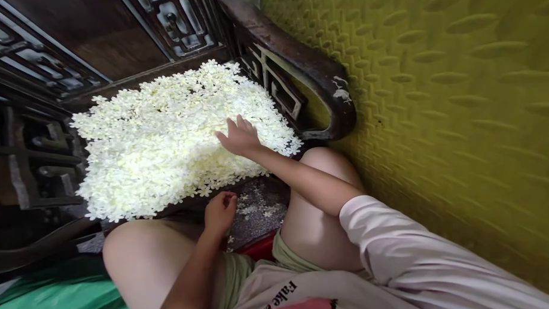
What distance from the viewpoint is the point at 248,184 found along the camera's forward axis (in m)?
0.824

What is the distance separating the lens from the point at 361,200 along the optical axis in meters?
0.284

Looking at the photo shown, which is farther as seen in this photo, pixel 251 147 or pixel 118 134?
pixel 118 134

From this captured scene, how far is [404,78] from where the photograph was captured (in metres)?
0.200

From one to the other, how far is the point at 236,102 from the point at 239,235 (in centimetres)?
67.7

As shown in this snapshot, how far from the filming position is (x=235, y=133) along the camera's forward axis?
0.389 meters

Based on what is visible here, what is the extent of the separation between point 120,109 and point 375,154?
66.9 cm

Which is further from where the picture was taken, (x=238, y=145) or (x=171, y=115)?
(x=171, y=115)

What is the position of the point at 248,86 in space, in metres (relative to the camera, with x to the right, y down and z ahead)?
(-0.072, -0.245, 0.498)

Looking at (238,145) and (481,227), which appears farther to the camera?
(238,145)

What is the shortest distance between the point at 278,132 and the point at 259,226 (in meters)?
0.548

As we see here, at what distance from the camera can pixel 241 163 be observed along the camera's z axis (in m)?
0.456

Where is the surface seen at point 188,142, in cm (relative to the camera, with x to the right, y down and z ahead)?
(-18.1, -3.4, 38.0)

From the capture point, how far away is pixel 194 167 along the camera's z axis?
0.410m

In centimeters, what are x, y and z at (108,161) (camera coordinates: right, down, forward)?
(-36.7, 2.1, 38.3)

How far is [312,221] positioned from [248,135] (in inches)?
9.88

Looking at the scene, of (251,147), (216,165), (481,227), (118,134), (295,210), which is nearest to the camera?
(481,227)

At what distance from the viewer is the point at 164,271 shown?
314 mm

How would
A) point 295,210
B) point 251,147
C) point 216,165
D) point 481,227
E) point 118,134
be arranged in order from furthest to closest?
point 118,134 > point 216,165 > point 295,210 > point 251,147 > point 481,227

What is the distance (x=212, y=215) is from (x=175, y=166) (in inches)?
6.20

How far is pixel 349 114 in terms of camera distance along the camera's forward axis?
0.280 metres

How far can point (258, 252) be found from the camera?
1.512 feet

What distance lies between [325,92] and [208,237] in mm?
389
